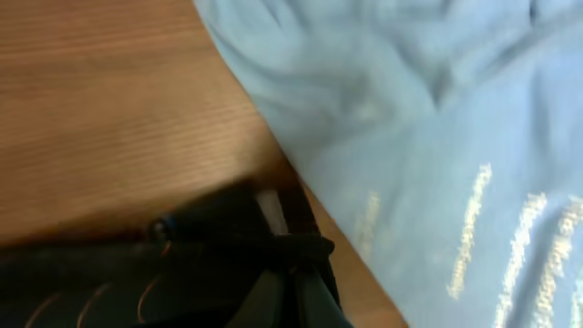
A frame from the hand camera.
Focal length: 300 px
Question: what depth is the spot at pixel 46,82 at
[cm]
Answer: Roughly 18.6 centimetres from the viewpoint.

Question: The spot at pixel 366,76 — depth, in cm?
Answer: Its depth is about 16.3 centimetres.

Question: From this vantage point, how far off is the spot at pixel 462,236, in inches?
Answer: 7.2 inches.

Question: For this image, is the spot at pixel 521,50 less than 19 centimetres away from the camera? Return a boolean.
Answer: True

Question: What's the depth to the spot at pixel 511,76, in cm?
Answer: That's 14.8 centimetres.

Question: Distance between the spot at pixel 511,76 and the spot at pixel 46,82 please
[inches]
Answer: Best guess: 10.6 inches.

